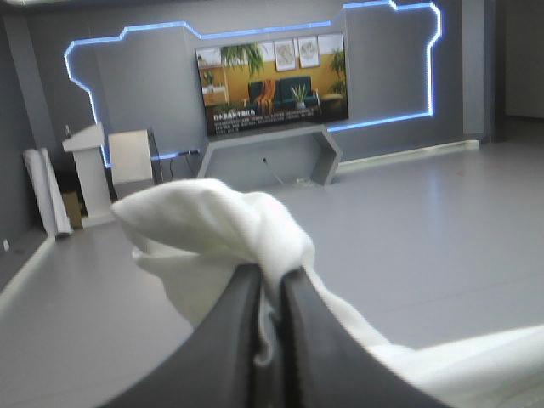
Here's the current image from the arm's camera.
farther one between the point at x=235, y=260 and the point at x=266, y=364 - The point at x=235, y=260.
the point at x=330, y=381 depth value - 2.6 inches.
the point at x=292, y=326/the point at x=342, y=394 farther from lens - The point at x=292, y=326.
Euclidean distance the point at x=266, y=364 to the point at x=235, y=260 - 1.3 inches.
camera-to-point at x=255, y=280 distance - 4.1 inches.
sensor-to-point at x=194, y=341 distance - 3.1 inches.
